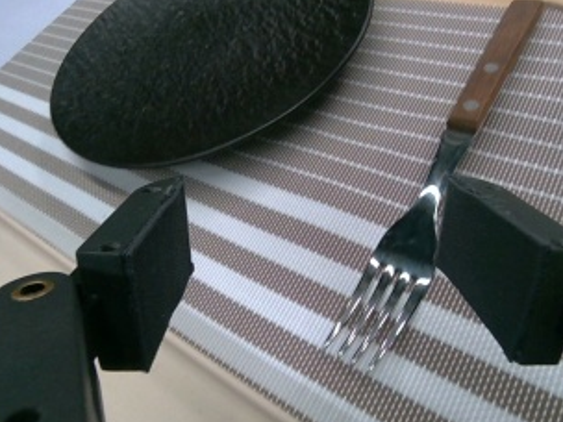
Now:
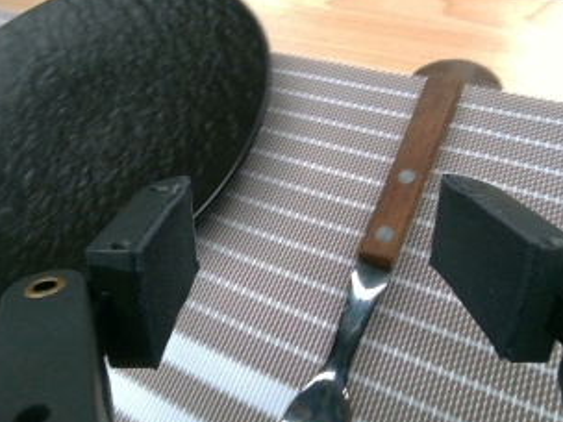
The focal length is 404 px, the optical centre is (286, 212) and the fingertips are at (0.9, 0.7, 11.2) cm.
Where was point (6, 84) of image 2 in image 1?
[145, 24]
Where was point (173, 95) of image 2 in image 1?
[284, 25]
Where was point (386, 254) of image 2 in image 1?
[473, 118]
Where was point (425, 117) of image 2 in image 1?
[508, 28]
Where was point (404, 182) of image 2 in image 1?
[489, 71]
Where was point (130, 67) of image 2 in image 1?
[247, 8]
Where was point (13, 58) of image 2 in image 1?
[151, 5]
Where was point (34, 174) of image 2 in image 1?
[168, 85]
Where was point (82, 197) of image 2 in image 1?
[209, 97]
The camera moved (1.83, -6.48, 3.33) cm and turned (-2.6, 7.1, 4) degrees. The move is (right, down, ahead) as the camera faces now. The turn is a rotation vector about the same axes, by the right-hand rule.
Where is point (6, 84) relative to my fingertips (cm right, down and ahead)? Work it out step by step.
Match in image 1: (145, 24)
Lens distortion: small
With the camera's turn undone = (145, 24) rotated by (2.6, -7.1, -4) degrees = (67, 3)
Parallax in y = 3 - 84 = -81 px
Pixels from centre = 3 - 212 = -209 px
Depth = (focal length * move down - pixels from centre * move ahead) / parallax = (404 * (-6.48) - (-209) * 3.33) / (-81) = (-2617.92 - (-695.97)) / (-81) = -1921.95 / (-81) = 23.7 cm
Right of the camera ~ -16.6 cm
Down from the camera ~ -7.6 cm
From the fingertips = (right, down, depth) - fingertips = (-16.6, -7.6, 23.7) - (0.9, 0.7, 11.2) = (-17.5, -8.3, 12.5) cm
Would the fingertips close on that exact spot? no
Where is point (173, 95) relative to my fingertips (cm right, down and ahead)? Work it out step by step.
Match in image 1: (284, 25)
Lens distortion: small
With the camera's turn undone = (284, 25) rotated by (2.6, -7.1, -4) degrees = (219, 3)
Parallax in y = 3 - 95 = -92 px
Pixels from centre = 3 - 212 = -209 px
Depth = (focal length * move down - pixels from centre * move ahead) / parallax = (404 * (-6.48) - (-209) * 3.33) / (-92) = (-2617.92 - (-695.97)) / (-92) = -1921.95 / (-92) = 20.9 cm
Right of the camera = (x - centre x) * depth / focal length = (173 - 286) * 20.9 / 404 = -5.8 cm
Down from the camera = (y - centre y) * depth / focal length = (95 - 212) * 20.9 / 404 = -6.1 cm
From the fingertips = (right, down, depth) - fingertips = (-5.8, -6.1, 20.9) - (0.9, 0.7, 11.2) = (-6.7, -6.8, 9.7) cm
Would the fingertips close on that exact spot? no
